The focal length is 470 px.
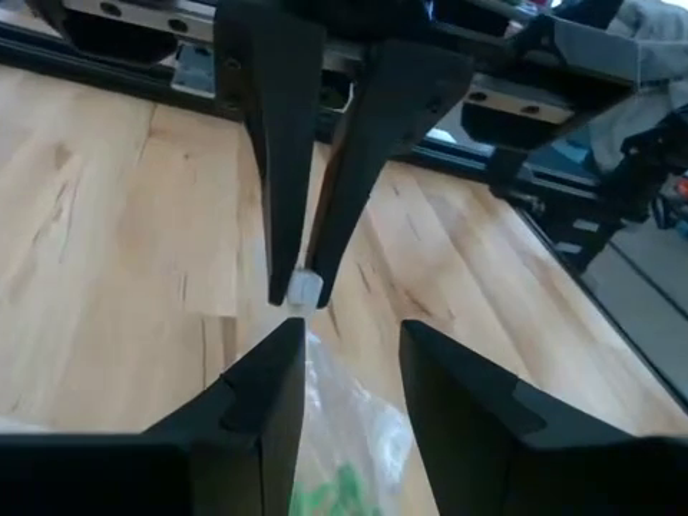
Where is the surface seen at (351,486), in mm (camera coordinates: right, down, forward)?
(4, 114, 230)

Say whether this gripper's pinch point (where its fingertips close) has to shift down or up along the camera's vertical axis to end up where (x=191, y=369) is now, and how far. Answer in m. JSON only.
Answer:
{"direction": "down", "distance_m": 0.041}

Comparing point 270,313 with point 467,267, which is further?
point 467,267

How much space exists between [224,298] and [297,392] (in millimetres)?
226

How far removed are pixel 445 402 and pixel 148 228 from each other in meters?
0.302

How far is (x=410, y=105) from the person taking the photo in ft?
0.443

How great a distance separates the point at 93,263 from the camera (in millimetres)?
286

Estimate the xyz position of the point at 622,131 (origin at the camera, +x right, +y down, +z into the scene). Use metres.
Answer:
(1.103, -0.503, 1.909)

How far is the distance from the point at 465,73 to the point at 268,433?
0.117 metres

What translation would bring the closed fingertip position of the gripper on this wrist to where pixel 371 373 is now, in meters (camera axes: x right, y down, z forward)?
(0.015, 0.054, 0.188)

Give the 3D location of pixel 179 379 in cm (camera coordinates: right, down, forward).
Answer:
(-8.8, 6.5, 24.2)

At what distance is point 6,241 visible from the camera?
0.898ft

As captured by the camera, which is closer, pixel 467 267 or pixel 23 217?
pixel 23 217

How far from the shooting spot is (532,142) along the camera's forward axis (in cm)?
18.4

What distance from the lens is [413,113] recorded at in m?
0.136

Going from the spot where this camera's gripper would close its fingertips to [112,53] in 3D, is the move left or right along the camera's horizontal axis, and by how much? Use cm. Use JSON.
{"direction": "left", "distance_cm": 8.2}

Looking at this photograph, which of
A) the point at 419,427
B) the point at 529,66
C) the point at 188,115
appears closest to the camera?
the point at 419,427

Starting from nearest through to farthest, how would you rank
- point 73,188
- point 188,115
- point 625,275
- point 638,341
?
point 73,188 < point 638,341 < point 188,115 < point 625,275

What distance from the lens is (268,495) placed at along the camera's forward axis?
6.5 centimetres

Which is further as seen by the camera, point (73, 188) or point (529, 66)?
point (73, 188)

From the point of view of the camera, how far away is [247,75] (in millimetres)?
128

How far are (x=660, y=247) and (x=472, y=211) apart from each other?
9.343 ft

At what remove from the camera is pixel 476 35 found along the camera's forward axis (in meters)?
0.142

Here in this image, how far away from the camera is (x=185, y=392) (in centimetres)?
23.8

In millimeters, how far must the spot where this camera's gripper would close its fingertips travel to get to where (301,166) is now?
49

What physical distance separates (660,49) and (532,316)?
1.831 metres

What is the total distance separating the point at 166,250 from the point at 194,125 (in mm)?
222
